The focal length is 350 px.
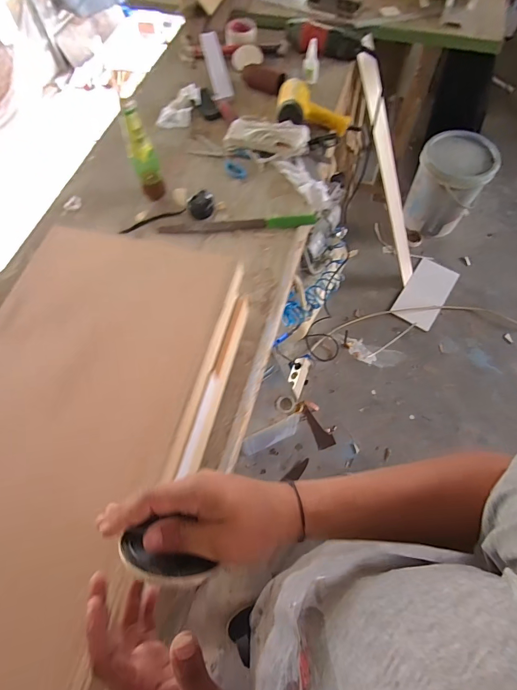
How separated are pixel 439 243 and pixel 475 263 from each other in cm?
19.1

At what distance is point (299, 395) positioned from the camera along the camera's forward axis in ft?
4.67

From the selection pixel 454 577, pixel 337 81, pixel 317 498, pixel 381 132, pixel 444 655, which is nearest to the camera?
pixel 444 655

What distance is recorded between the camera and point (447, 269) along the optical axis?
1699 millimetres

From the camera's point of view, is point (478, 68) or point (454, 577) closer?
point (454, 577)

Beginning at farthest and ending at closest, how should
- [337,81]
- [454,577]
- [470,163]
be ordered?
1. [470,163]
2. [337,81]
3. [454,577]

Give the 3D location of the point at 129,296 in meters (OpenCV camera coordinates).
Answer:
(-0.193, -0.071, 0.526)

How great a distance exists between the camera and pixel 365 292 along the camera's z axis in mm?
1645

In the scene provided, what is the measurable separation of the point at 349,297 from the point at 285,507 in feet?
4.80

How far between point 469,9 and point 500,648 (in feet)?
4.97

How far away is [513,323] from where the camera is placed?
1.55 metres

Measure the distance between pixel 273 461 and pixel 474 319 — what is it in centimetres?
108.0

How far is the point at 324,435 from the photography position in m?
1.38

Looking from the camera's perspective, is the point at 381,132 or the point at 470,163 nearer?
the point at 381,132

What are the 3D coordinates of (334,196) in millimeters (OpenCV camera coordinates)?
(282, -549, 1315)

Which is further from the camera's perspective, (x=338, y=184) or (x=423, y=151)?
(x=423, y=151)

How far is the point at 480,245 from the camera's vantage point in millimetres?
1732

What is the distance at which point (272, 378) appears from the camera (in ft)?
3.71

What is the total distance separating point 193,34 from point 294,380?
1.23 meters

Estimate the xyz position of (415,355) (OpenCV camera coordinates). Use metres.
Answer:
(0.671, 0.045, 1.512)

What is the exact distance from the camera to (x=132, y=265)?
1.778 ft

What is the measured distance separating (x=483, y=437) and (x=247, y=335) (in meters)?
1.15

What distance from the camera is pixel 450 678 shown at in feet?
0.51
